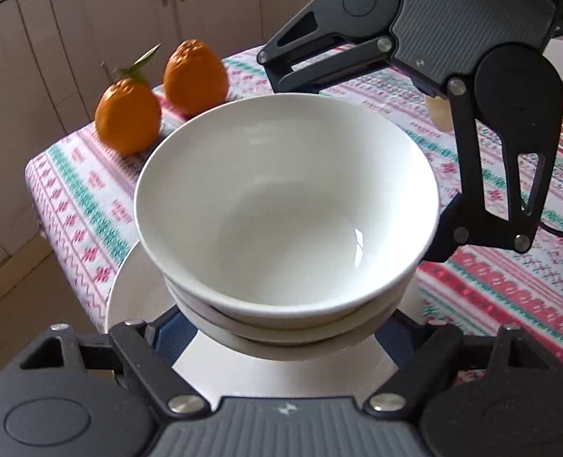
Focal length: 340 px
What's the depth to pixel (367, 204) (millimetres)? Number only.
149

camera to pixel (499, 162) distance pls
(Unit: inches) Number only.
12.8

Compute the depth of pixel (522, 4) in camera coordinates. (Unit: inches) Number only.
3.7

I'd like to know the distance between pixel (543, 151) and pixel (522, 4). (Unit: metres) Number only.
0.065

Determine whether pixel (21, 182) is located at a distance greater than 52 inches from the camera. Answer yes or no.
no

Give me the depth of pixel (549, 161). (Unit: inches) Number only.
4.1

